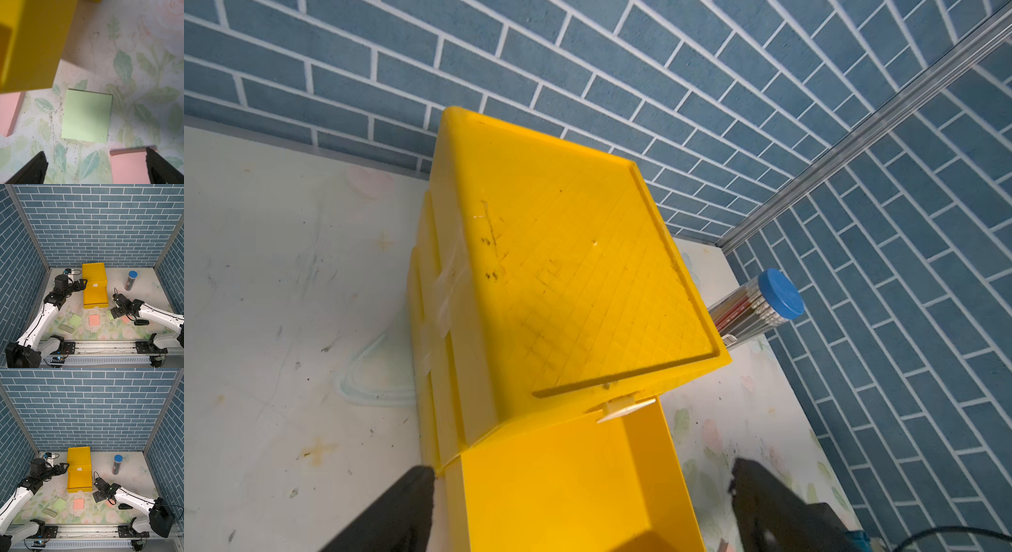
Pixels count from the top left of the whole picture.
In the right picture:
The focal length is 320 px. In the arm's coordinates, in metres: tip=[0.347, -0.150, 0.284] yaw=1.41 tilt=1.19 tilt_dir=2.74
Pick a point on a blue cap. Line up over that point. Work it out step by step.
Blue cap: at (782, 295)
Going straight down, the gripper lands at: (421, 522)
Gap right in the image ≈ 0.334 m
Gap up in the image ≈ 0.220 m
Image right, in the arm's axes = (cos(yaw), sin(yaw)) = (cos(1.41), sin(1.41)) = (0.160, 0.987)
Image up, in the arm's axes = (-sin(yaw), cos(yaw)) = (-0.987, 0.160)
Move = gap right × image right + gap up × image up = 0.334 × (0.160, 0.987) + 0.220 × (-0.987, 0.160) = (-0.164, 0.365) m
New position = tip + move = (0.347, -0.150) + (-0.164, 0.365) = (0.183, 0.215) m
Length of the move = √((-0.164)² + 0.365²) = 0.400 m
Lined up already (within 0.02 m)? 0.400 ≥ 0.02, so no
